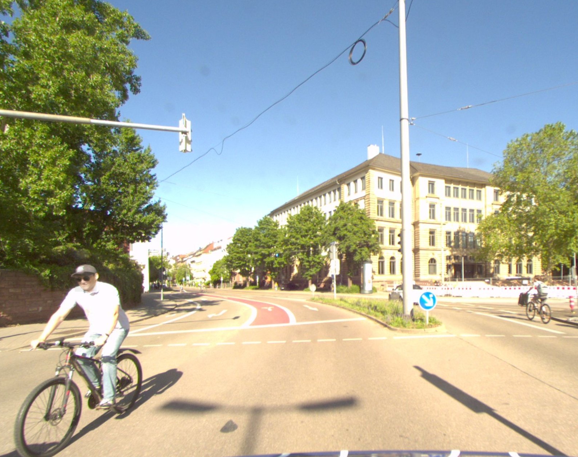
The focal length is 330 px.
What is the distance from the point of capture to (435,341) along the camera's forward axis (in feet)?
26.2

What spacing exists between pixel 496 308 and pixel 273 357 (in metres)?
15.4

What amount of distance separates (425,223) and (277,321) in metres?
44.8

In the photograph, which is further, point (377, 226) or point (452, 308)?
point (377, 226)

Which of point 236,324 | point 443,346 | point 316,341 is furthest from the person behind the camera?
point 236,324

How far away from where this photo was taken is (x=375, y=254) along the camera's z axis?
43.6 m

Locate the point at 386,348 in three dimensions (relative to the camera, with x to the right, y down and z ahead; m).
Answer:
(2.46, 2.96, 7.62)

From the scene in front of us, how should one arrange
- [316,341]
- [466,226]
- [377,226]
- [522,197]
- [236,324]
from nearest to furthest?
[316,341]
[236,324]
[522,197]
[377,226]
[466,226]

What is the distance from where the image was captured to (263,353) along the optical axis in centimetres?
803

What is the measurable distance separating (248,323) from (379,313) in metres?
5.80

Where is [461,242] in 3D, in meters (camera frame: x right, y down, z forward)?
(30.70, 2.16, 54.49)

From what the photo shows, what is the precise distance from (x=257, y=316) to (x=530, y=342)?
12.9 m

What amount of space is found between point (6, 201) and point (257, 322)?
1123 centimetres

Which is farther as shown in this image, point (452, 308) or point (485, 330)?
point (452, 308)

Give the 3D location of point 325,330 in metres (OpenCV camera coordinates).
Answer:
(1.34, 3.63, 11.40)

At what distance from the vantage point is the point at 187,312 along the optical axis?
23273 millimetres

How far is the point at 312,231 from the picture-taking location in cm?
5391

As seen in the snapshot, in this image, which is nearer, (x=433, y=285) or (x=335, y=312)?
(x=335, y=312)

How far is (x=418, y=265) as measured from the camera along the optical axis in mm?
51854

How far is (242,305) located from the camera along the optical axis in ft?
88.3

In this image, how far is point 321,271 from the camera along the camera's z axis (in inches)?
2559

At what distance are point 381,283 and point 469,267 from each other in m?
22.1

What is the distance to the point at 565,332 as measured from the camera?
877 cm
